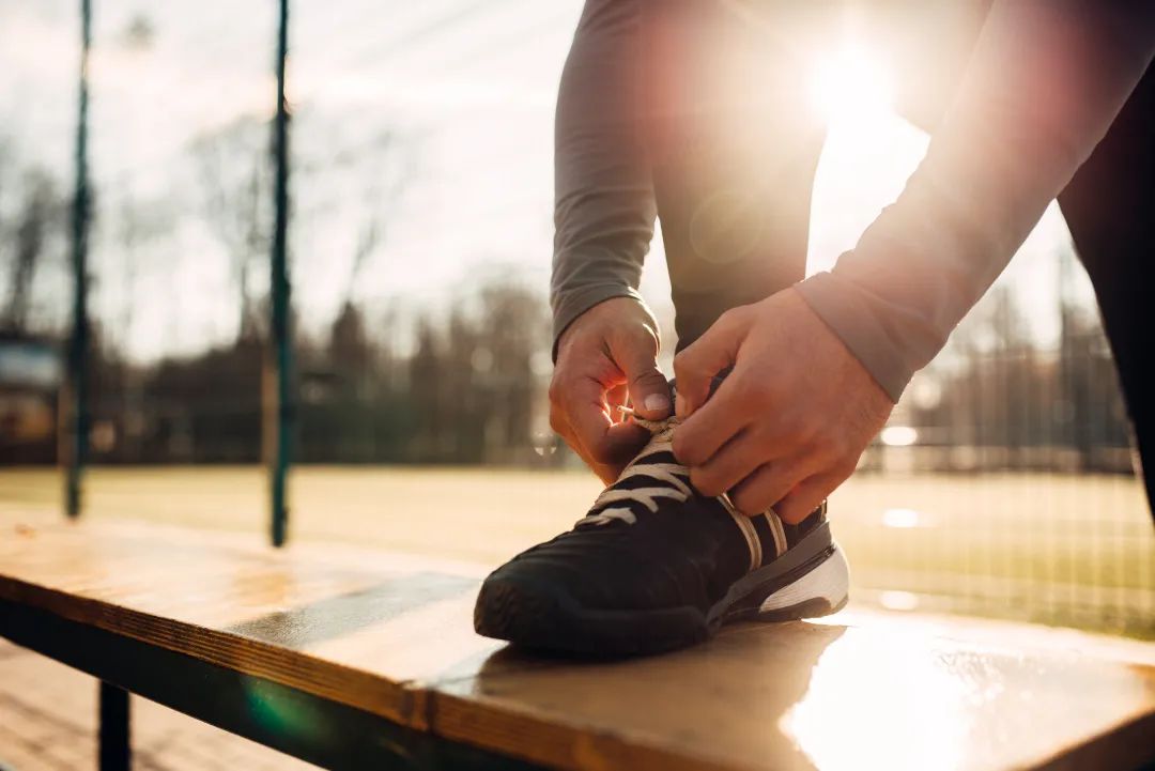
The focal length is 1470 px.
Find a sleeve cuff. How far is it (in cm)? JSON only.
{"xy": [858, 330], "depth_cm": 92.8}
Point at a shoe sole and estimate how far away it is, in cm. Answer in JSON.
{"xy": [675, 626], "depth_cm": 94.5}
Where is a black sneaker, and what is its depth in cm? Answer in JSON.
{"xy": [661, 568], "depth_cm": 95.4}
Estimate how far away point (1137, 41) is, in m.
0.951
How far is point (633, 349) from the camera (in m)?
1.145
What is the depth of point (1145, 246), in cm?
121.2
